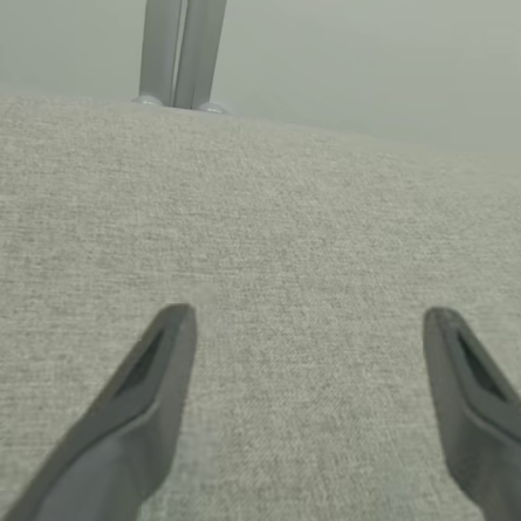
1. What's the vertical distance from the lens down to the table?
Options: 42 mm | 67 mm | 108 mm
108 mm
